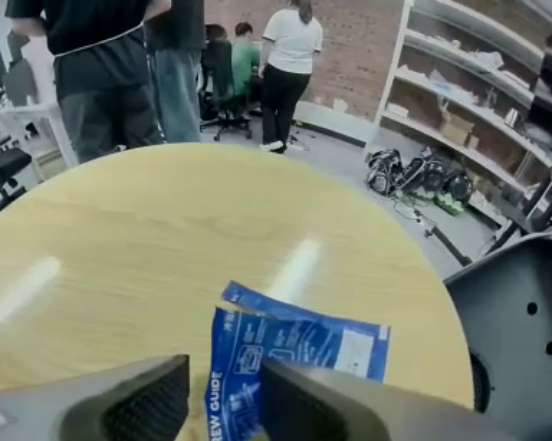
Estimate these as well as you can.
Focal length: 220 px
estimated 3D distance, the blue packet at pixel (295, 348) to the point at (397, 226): 216 mm
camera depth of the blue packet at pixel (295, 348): 127 mm
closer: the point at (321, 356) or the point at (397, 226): the point at (321, 356)
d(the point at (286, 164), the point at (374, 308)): 243 mm
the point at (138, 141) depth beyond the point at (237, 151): 449 mm
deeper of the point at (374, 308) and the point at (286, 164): the point at (286, 164)
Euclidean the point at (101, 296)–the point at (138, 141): 912 mm
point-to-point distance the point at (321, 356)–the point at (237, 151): 322 mm
